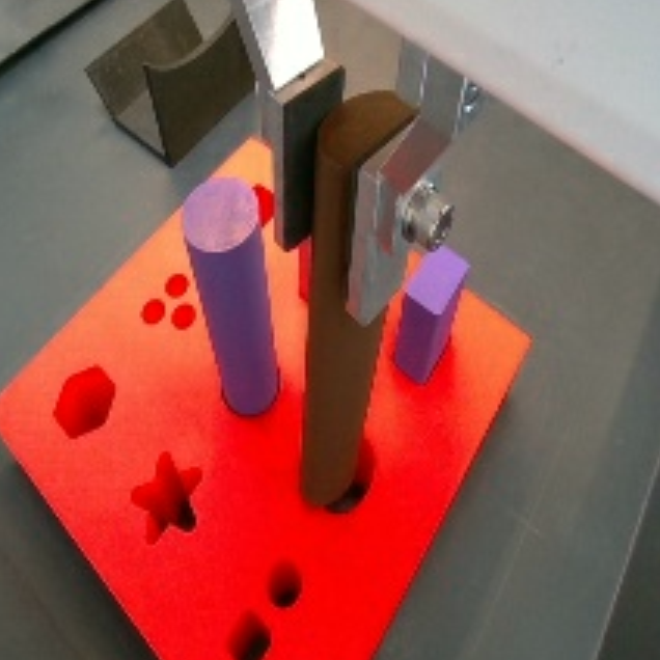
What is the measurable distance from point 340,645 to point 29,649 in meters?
0.147

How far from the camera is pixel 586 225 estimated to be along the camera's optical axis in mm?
408

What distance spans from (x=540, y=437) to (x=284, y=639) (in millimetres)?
196

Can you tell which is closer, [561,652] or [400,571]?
[400,571]

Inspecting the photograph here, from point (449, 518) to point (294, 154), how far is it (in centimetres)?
22.1

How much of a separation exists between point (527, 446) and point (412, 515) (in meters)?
0.113

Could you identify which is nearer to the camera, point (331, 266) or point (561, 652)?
point (331, 266)

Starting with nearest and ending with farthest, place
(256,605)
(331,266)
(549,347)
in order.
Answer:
(331,266) → (256,605) → (549,347)

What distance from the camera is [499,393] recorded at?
279 mm

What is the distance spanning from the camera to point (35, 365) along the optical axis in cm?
28.2

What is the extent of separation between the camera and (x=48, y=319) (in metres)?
0.359

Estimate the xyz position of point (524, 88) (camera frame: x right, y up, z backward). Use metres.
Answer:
(0.028, 0.026, -0.073)

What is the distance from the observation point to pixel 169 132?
41.7cm

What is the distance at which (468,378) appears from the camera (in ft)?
0.931

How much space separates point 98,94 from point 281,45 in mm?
441

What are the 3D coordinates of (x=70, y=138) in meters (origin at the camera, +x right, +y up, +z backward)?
(-0.246, 0.136, -0.451)

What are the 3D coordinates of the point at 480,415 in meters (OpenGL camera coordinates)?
(0.083, -0.036, -0.273)

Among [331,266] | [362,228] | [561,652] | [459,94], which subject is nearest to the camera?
[459,94]

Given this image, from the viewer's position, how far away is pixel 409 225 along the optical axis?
0.115 m

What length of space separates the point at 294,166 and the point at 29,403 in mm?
223

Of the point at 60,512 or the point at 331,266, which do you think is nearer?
the point at 331,266

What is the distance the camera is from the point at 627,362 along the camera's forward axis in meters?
0.349

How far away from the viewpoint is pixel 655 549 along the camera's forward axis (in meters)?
0.276
